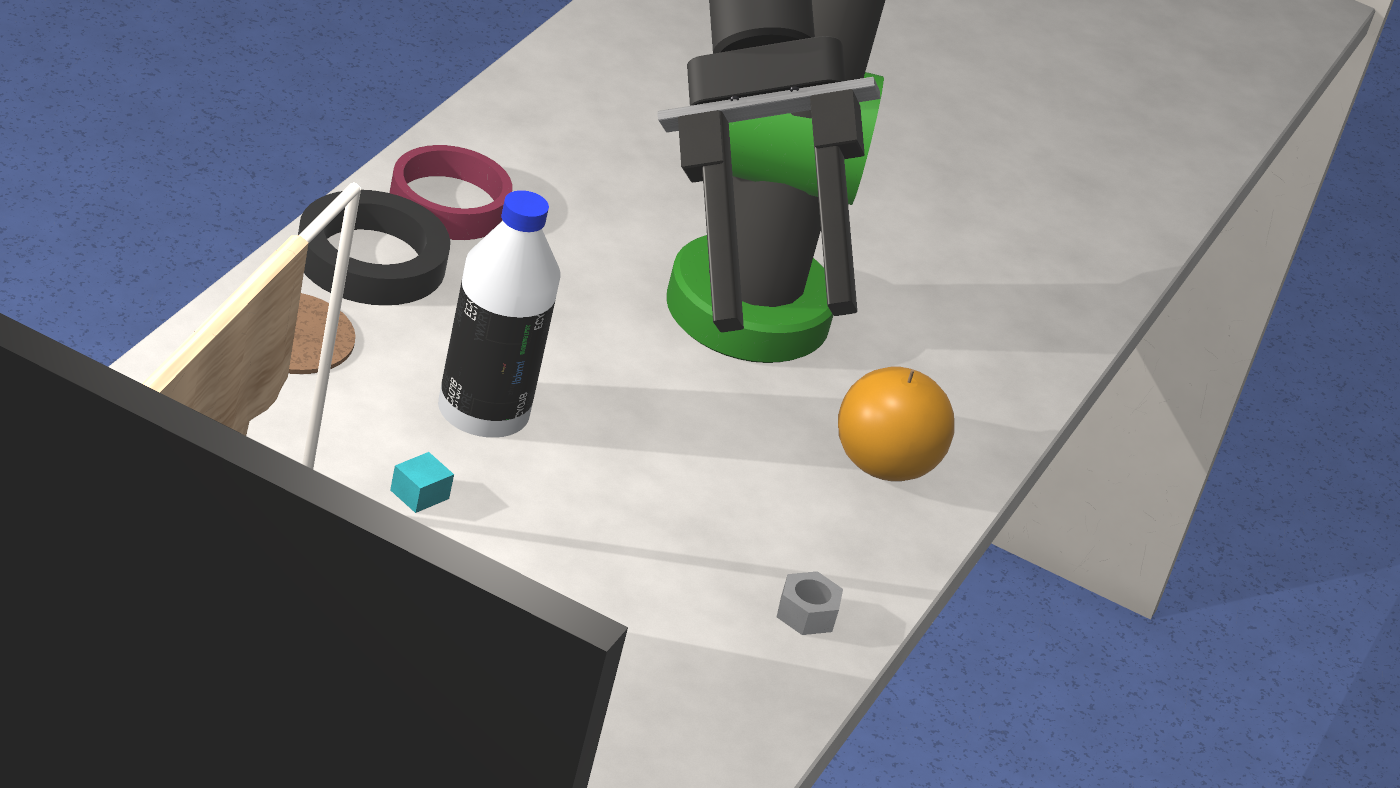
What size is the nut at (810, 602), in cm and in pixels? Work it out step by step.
Real span ≈ 3.9 cm
Opposite edges: (781, 595), (838, 610)
Span in pixels = √((838 − 781)² + (610 − 595)²) = 59 px
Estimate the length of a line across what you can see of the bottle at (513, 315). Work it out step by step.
Real span ≈ 6.4 cm
Opposite edges: (457, 304), (549, 323)
Span in pixels = √((549 − 457)² + (323 − 304)²) = 94 px
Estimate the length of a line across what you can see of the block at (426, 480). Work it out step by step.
Real span ≈ 4.0 cm
Opposite edges: (394, 493), (449, 471)
Span in pixels = √((449 − 394)² + (493 − 471)²) = 59 px
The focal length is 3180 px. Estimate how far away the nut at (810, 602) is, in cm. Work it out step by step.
Depth = focal length × real span / span in pixels = 3180 × 3.9 / 59 = 210.2 cm
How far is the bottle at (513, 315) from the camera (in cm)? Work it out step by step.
Depth = focal length × real span / span in pixels = 3180 × 6.4 / 94 = 216.5 cm
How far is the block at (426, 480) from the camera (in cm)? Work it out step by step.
Depth = focal length × real span / span in pixels = 3180 × 4.0 / 59 = 215.6 cm
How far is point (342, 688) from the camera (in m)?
1.454
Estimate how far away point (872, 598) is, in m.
2.152
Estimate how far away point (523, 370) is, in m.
2.177
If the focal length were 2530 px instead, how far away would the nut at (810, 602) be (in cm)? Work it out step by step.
Depth = focal length × real span / span in pixels = 2530 × 3.9 / 59 = 167.2 cm
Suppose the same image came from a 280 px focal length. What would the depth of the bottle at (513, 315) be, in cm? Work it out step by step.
Depth = focal length × real span / span in pixels = 280 × 6.4 / 94 = 19.1 cm
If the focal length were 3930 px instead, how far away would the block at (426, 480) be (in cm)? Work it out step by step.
Depth = focal length × real span / span in pixels = 3930 × 4.0 / 59 = 266.4 cm
